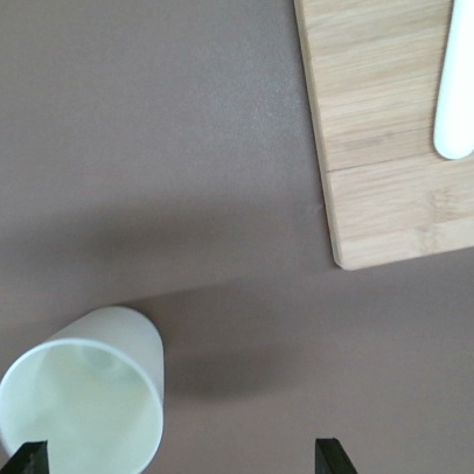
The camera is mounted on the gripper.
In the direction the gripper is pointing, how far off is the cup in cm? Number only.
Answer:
9.5
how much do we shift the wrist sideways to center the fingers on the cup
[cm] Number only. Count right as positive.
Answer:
-6.2
